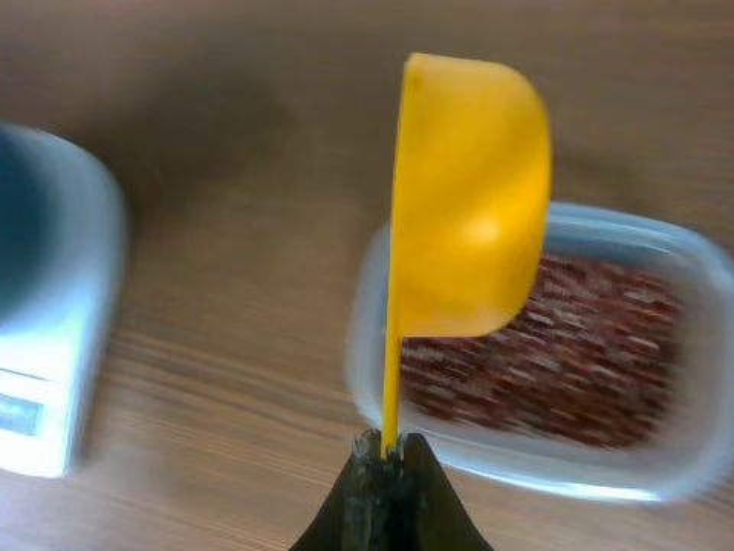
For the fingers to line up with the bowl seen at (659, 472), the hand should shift ten centimetres to the right.
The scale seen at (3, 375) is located thirty-five centimetres from the end effector's fingertips.
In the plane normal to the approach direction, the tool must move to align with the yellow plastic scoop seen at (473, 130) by one centimetre to the right and six centimetres up.
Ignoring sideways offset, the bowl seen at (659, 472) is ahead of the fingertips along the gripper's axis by eight centimetres.
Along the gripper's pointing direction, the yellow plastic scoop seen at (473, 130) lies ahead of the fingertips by three centimetres.
